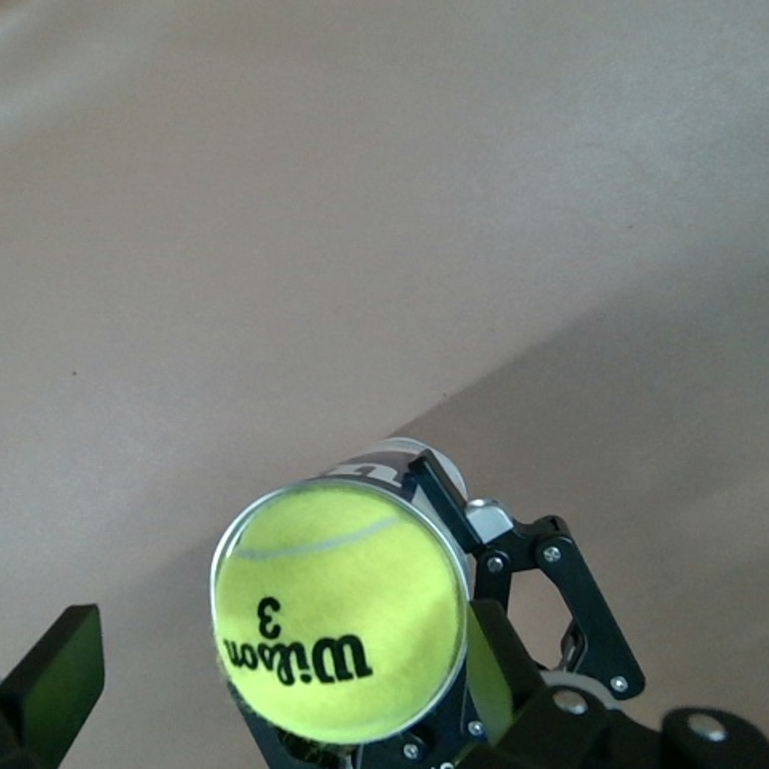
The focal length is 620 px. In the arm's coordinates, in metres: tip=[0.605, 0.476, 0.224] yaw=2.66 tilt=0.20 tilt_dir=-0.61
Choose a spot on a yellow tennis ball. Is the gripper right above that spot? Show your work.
Yellow tennis ball: pixel (338, 628)
Going straight down, the gripper lands at: (287, 607)
Gap right in the image ≈ 0.013 m
Gap up in the image ≈ -0.004 m
Image right, in the arm's axes = (cos(yaw), sin(yaw)) = (cos(2.66), sin(2.66)) = (-0.886, 0.463)
Image up, in the arm's axes = (-sin(yaw), cos(yaw)) = (-0.463, -0.886)
Move = gap right × image right + gap up × image up = 0.013 × (-0.886, 0.463) + (-0.004) × (-0.463, -0.886) = (-0.010, 0.010) m
Goal = tip + move = (0.605, 0.476) + (-0.010, 0.010) = (0.595, 0.486) m
Distance to move = √((-0.010)² + 0.010²) = 0.014 m
Lined up (within 0.02 m)? 0.014 < 0.02, so yes
